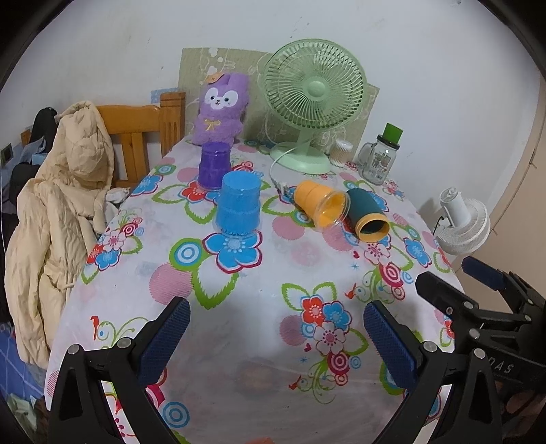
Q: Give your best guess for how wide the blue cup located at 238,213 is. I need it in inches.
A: around 2.4 inches
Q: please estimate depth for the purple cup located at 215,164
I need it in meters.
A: around 0.339 meters
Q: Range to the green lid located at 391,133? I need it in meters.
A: around 0.460 meters
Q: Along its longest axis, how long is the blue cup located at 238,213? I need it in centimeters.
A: around 9.1 centimeters
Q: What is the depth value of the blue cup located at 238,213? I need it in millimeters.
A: around 278 millimeters
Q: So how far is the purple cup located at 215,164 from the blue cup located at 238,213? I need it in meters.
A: around 0.126 meters
